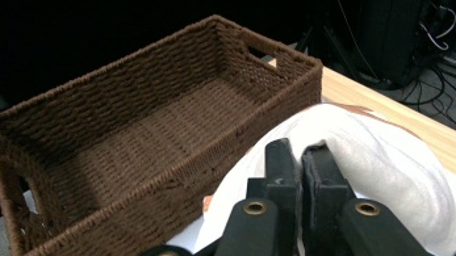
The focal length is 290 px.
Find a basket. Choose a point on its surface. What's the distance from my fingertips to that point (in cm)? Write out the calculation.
Where the fingertips would meet: at (287, 157), depth ~ 11.2 cm
Basket: at (122, 145), depth ~ 49.0 cm
Ahead = object depth - fingertip depth = 49.0 - 11.2 = 37.8 cm
Right of the fingertips ~ -25.3 cm
Down from the fingertips ~ 0.2 cm
Total distance = sqrt(ahead**2 + right**2 + down**2) = sqrt(37.8**2 + (-25.3)**2 + 0.2**2) = 45.5 cm
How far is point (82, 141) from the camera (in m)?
0.482
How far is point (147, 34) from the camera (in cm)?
107.8
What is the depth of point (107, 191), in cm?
42.9
